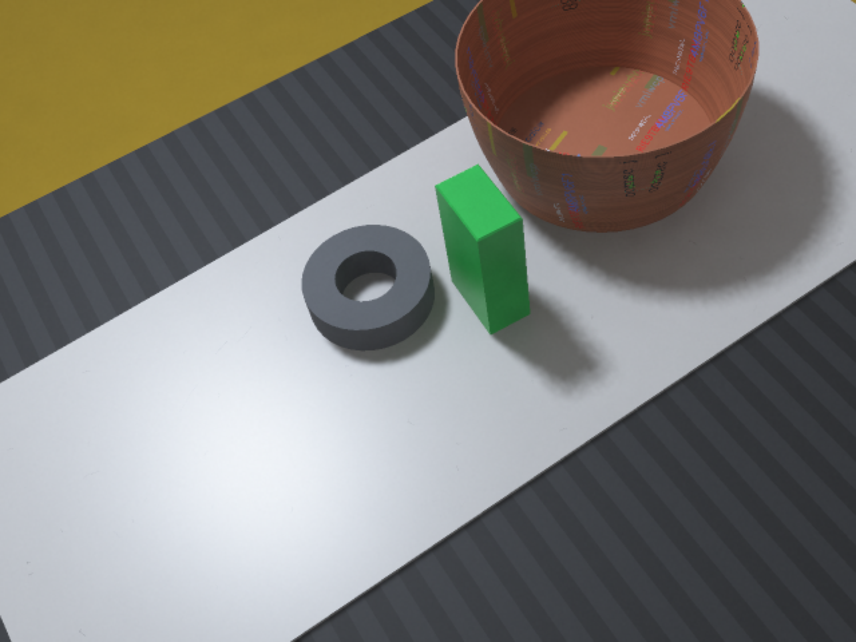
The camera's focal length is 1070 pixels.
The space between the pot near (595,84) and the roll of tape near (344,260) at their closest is 56 mm.
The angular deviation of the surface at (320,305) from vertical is 89 deg.
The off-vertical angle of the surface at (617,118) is 90 deg.
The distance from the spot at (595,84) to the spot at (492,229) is 186 mm.
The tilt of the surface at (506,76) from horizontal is 74 deg.
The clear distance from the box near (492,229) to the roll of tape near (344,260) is 9 mm.
